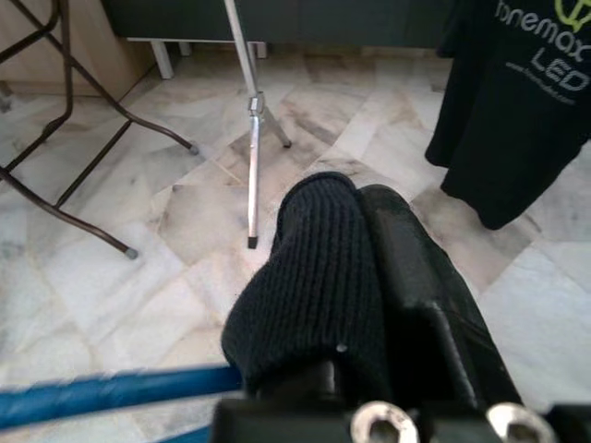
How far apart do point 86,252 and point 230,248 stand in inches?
16.20

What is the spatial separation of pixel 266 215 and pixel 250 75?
0.399 metres

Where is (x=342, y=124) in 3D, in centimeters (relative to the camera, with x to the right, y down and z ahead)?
(18.2, -34.5, 141.6)

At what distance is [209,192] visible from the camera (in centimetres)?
118.5

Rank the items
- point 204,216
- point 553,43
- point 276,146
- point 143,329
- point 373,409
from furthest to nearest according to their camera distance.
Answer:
1. point 276,146
2. point 204,216
3. point 143,329
4. point 553,43
5. point 373,409

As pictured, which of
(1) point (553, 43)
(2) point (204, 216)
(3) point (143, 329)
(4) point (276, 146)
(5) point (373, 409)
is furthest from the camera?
(4) point (276, 146)

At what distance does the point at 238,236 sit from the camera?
1.057 metres

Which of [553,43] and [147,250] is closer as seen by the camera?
[553,43]

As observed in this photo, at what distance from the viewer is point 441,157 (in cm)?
104.8

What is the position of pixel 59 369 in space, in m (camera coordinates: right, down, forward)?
(-0.531, 0.350, 0.842)

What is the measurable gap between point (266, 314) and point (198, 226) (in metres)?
1.049

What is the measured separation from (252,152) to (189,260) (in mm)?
336

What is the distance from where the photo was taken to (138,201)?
1173 millimetres

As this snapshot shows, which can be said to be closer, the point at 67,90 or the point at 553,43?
the point at 553,43

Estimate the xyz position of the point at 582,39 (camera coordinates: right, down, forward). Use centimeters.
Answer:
(46.1, -28.1, 59.7)

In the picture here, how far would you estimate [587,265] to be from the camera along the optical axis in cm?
94.4

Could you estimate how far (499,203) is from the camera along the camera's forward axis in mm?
897

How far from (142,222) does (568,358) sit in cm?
112.6

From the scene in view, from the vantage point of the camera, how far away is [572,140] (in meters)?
0.677

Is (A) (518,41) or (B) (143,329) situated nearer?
(A) (518,41)

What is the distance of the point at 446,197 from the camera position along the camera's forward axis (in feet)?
3.687

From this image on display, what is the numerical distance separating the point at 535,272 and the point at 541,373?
258 mm

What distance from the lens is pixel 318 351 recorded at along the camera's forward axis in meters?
0.069
